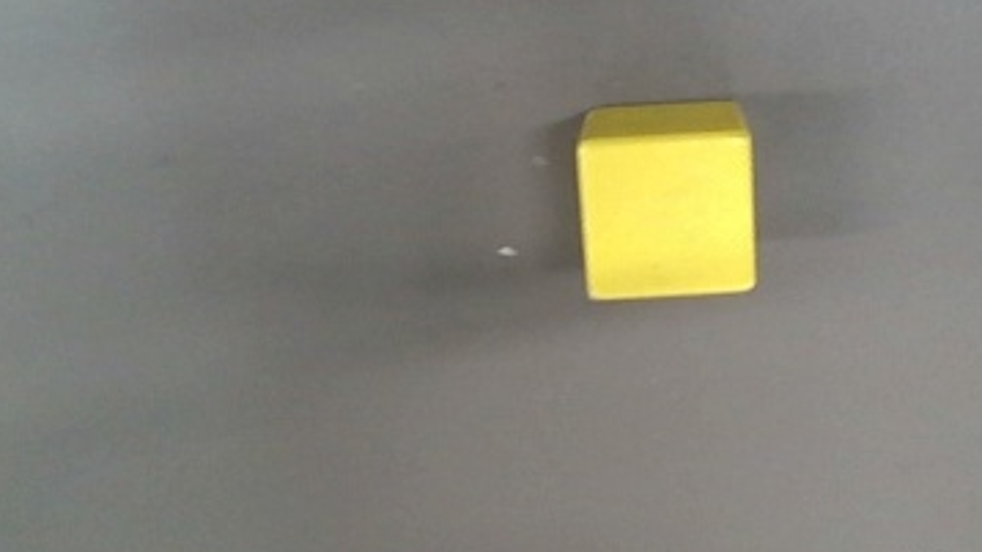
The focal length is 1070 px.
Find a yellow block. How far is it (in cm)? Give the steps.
Location: (665, 168)
Opposite edges: (583, 205), (752, 195)
Apparent size = sqrt((752 - 583)^2 + (205 - 195)^2) = 169 px
Physical size: about 4.9 cm
Depth = focal length * physical size / apparent size = 1070 * 4.9 / 169 = 31.0 cm
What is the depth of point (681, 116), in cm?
32.7
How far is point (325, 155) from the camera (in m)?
0.35
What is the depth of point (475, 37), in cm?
33.9
